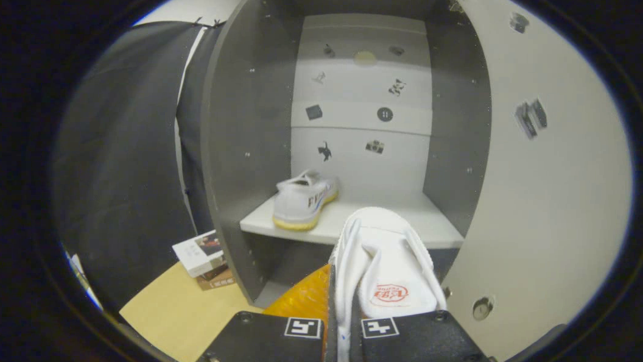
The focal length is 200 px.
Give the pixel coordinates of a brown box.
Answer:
(218, 280)

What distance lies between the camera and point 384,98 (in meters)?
0.438

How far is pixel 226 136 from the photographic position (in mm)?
253

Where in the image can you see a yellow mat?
(302, 298)

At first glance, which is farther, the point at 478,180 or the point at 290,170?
the point at 290,170

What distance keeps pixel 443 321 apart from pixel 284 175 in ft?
1.514

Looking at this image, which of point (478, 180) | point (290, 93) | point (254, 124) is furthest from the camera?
point (290, 93)

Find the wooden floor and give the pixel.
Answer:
(175, 319)

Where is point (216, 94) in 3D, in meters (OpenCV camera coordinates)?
(-0.139, -0.130, 0.212)

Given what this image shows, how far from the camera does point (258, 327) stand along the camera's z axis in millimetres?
60

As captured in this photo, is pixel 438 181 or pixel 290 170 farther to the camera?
pixel 290 170

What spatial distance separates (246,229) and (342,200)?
0.202 metres

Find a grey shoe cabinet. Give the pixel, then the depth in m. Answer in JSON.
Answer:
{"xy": [248, 125], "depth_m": 0.302}

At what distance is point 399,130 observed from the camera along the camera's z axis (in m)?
0.448

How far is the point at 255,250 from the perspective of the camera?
34.2 cm

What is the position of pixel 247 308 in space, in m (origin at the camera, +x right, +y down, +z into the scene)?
(-0.210, 0.383, 0.401)

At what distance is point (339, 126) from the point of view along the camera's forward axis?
1.559 ft

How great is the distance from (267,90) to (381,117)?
275 mm

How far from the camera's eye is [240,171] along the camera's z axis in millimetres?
297

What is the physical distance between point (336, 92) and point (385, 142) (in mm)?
190

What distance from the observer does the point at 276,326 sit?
62 mm
